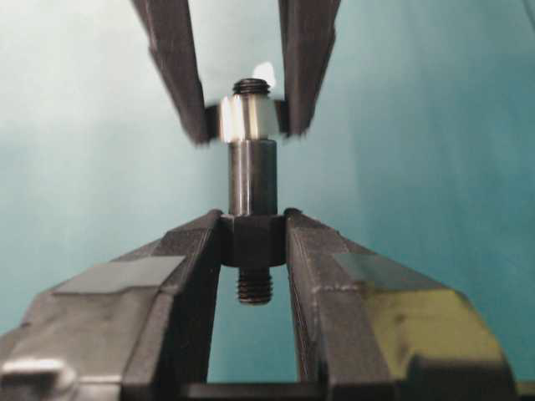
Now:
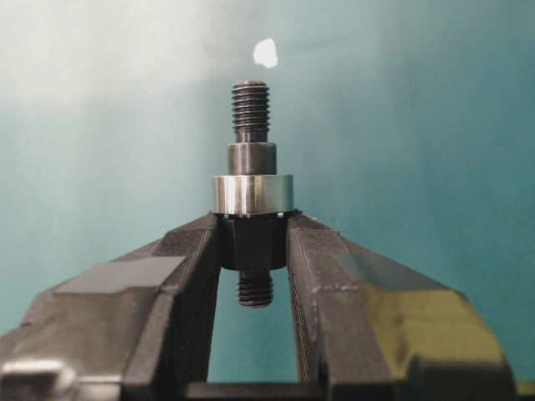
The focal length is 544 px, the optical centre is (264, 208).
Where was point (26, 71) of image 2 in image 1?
[41, 95]
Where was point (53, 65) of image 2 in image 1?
[66, 89]
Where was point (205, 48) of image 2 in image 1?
[208, 72]
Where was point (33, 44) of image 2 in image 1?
[48, 70]
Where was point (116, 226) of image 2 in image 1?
[125, 237]
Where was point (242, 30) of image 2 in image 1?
[242, 54]
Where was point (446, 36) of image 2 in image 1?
[434, 57]
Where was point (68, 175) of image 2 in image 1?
[80, 189]
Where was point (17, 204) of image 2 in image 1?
[33, 217]
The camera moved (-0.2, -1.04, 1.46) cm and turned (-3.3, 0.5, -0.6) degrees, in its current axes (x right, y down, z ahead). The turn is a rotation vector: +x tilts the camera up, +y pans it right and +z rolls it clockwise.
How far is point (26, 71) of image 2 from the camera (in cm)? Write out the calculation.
Same point in image 1: (41, 95)
Lens distortion: small
With the camera's turn undone = (41, 95) rotated by (3.3, -0.5, 0.6) degrees = (34, 59)
Shift in y = 59 − 71 = -12 px
Pixels from centre = 59 − 208 = -149 px
Depth = (focal length × move down − pixels from centre × move ahead) ÷ shift = (544 × (-1.04) − (-149) × 1.46) ÷ (-12) = (-565.76 − (-217.54)) ÷ (-12) = -348.22 ÷ (-12) = 29.0 cm
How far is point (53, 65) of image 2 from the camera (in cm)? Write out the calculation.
Same point in image 1: (66, 89)
Lens distortion: small
With the camera's turn undone = (66, 89) rotated by (3.3, -0.5, 0.6) degrees = (59, 53)
Shift in y = 53 − 65 = -12 px
Pixels from centre = 53 − 208 = -155 px
Depth = (focal length × move down − pixels from centre × move ahead) ÷ shift = (544 × (-1.04) − (-155) × 1.46) ÷ (-12) = (-565.76 − (-226.3)) ÷ (-12) = -339.46 ÷ (-12) = 28.3 cm
